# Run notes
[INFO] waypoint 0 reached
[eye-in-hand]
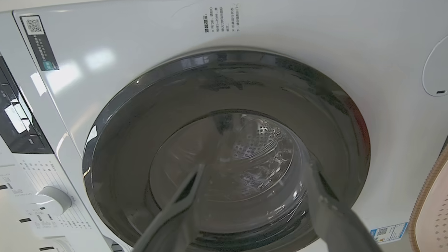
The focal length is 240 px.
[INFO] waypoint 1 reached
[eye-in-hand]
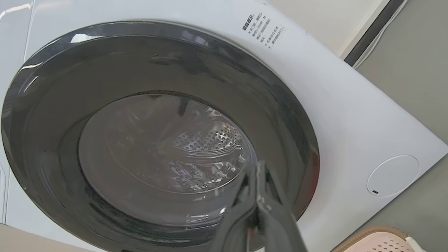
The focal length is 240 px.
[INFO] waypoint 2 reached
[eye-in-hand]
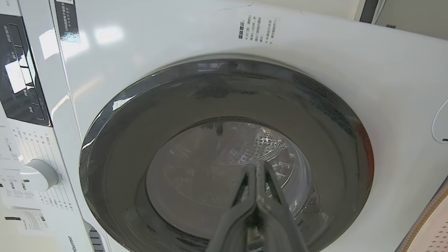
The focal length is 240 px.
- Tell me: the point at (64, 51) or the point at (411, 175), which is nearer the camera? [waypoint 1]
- It's the point at (64, 51).
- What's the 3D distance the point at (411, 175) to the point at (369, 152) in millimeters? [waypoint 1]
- ~107 millimeters
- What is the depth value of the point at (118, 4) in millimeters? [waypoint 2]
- 255 millimeters or so.
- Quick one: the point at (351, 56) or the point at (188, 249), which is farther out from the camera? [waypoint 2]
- The point at (188, 249) is the farther one.
